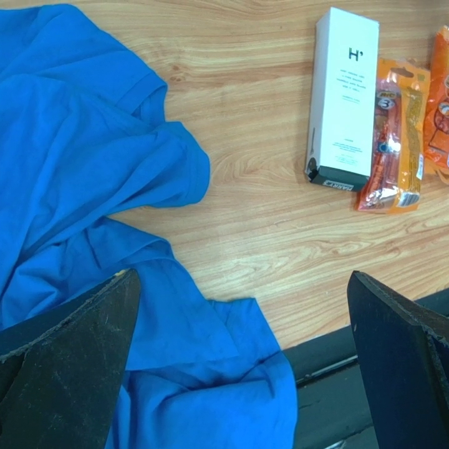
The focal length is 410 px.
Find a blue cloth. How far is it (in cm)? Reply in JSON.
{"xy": [11, 141], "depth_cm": 29.9}
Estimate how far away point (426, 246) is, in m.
0.444
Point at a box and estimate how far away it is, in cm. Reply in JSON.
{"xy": [347, 32], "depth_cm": 39.7}
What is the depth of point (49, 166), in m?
0.294
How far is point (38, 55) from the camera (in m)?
0.317
